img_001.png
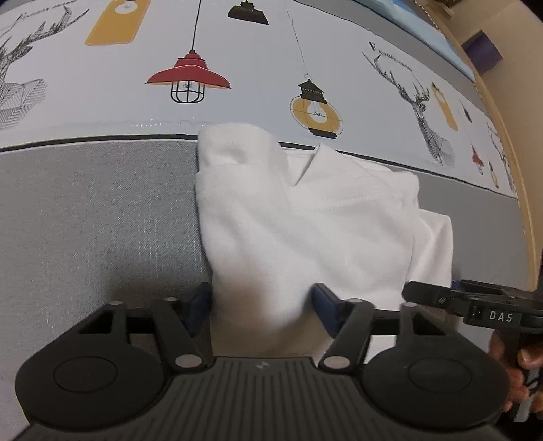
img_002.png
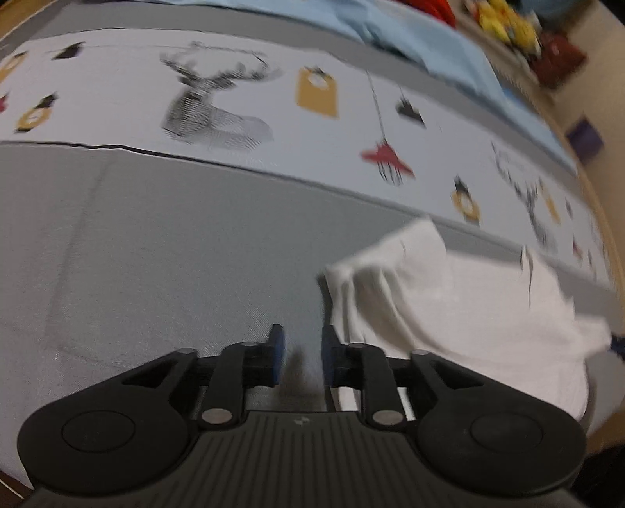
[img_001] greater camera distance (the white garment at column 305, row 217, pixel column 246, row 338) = white garment at column 305, row 217
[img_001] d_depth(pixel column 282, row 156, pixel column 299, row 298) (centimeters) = 2.7
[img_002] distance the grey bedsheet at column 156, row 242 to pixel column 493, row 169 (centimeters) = 55.8
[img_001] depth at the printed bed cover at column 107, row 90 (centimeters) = 16.7
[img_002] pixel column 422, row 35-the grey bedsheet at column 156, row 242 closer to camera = grey bedsheet at column 156, row 242
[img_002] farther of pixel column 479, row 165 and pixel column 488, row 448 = pixel column 479, row 165
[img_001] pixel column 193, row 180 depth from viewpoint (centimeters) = 18.3
